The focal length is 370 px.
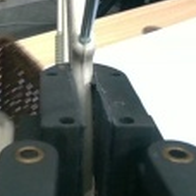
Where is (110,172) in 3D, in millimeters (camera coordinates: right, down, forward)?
(2, 16, 83)

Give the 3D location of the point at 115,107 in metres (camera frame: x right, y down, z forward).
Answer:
(0.004, 0.002, 0.088)

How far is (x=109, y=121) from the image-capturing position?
8.3cm

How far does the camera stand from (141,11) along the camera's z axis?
742 millimetres

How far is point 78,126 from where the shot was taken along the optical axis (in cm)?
8.1

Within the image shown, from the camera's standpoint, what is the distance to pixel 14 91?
38.5cm

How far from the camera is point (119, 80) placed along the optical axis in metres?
0.10

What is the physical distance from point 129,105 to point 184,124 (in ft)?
1.37

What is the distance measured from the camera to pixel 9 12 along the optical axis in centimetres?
180.9

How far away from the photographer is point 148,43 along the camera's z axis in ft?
2.04

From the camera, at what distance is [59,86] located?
0.321 feet

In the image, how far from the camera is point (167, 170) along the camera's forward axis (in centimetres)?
7.0

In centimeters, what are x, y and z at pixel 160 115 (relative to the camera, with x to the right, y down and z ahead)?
(7.9, 2.2, 49.7)

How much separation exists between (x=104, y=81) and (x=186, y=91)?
45.9cm
